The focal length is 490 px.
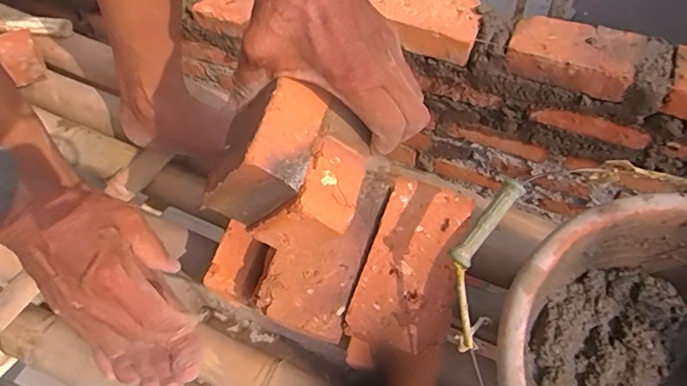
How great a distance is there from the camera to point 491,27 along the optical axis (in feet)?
2.034

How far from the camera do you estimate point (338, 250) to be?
456mm

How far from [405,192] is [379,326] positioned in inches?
5.06

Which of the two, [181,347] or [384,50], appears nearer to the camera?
[384,50]

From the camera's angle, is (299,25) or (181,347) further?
(181,347)

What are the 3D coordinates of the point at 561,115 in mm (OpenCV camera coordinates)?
(284, -101, 643)

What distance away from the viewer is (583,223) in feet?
1.217

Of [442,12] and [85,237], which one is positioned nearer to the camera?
[85,237]

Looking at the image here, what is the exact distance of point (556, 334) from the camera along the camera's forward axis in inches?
16.11

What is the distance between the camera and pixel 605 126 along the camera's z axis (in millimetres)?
626

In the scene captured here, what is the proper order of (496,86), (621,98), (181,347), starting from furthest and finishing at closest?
(496,86), (621,98), (181,347)

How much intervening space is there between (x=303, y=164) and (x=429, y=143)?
525 millimetres

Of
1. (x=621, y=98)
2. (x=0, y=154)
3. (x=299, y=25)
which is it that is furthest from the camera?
(x=621, y=98)

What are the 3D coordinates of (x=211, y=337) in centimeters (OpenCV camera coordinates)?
(-13.8, 15.2, 51.8)

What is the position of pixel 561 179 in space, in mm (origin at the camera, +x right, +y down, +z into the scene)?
(326, -20, 737)

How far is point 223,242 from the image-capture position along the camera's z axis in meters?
0.508

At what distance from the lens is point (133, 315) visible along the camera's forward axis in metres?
0.360

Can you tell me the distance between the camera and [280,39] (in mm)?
319

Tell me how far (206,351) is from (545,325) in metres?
0.332

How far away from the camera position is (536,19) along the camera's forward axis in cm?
62.8

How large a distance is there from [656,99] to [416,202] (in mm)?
326

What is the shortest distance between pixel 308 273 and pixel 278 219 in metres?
0.127

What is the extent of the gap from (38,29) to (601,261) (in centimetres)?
81.5
